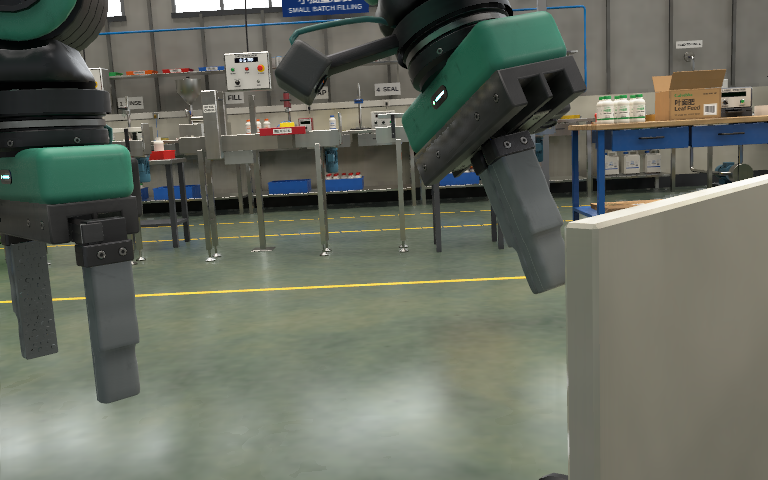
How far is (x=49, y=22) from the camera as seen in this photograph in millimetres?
361

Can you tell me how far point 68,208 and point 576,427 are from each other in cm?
26.6

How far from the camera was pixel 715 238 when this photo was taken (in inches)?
15.51

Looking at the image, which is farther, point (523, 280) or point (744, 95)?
point (744, 95)

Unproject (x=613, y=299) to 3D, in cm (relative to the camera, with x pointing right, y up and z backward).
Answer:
(10.0, -2.6, -31.2)

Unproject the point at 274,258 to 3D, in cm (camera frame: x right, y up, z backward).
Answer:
(-75.8, -12.8, -493.9)

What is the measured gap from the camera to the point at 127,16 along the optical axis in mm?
8374

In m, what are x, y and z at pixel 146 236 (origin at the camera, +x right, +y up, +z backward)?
(-2.160, 0.032, -6.491)

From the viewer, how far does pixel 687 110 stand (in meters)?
4.554

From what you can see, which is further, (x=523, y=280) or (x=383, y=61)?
(x=383, y=61)

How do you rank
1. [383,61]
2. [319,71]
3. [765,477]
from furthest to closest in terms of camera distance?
[383,61], [765,477], [319,71]

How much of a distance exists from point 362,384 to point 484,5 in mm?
2083

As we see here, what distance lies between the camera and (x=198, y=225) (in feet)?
23.403

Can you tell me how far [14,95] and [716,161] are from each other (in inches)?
358.04

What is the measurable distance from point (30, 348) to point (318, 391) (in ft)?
6.287

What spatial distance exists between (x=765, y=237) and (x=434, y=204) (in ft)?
14.294

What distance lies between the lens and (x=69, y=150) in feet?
1.172

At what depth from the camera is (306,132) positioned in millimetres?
4693

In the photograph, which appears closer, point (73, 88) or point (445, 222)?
point (73, 88)

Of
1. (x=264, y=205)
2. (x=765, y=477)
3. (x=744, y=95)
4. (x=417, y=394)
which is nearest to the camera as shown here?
(x=765, y=477)

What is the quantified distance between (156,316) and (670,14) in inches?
280.58

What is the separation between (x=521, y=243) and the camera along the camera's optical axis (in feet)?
1.255

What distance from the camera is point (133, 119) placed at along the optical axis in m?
8.553
